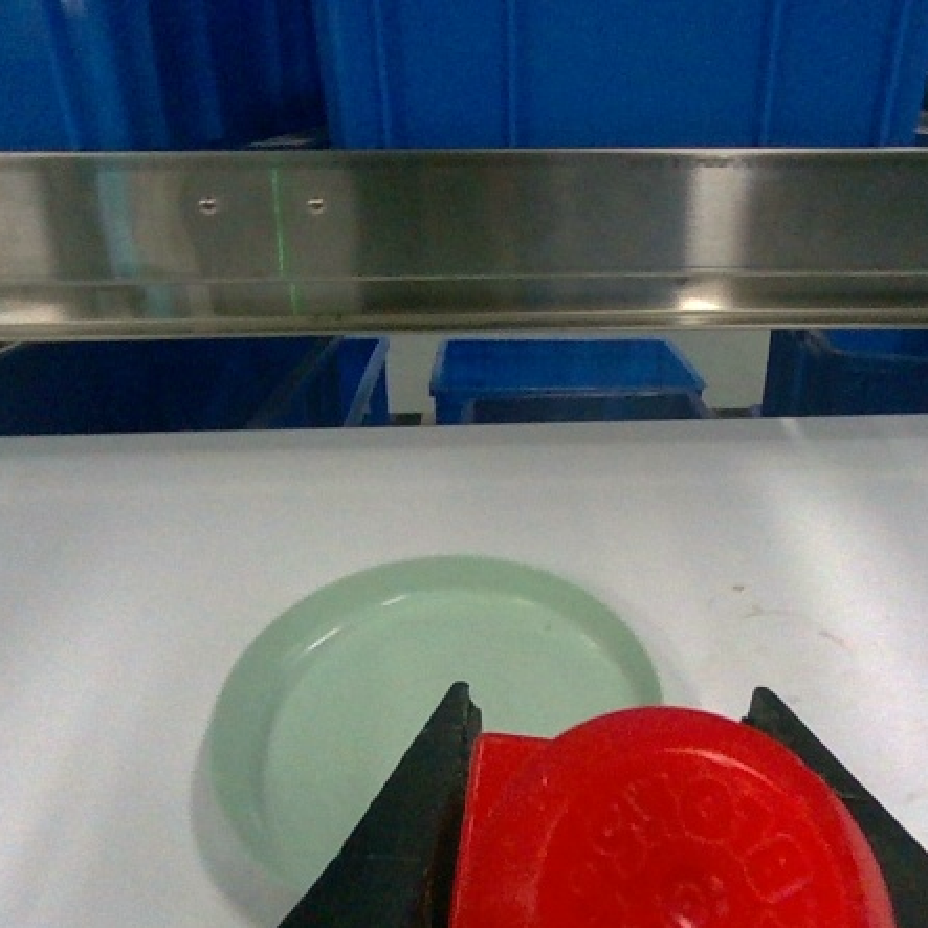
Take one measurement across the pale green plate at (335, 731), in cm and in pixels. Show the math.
Actual span ≈ 18.7 cm
Edges: (194, 813), (583, 591)
Span in the image = √((583 − 194)² + (813 − 591)²) = 448 px
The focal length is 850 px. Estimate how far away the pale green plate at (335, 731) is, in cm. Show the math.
Distance from the camera = focal length × actual span ÷ span in the image = 850 × 18.7 ÷ 448 = 35.5 cm
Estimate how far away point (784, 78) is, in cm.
43.5
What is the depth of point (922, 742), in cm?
35.3
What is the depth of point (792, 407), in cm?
81.9
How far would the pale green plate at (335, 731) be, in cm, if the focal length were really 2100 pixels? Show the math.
Distance from the camera = focal length × actual span ÷ span in the image = 2100 × 18.7 ÷ 448 = 87.7 cm
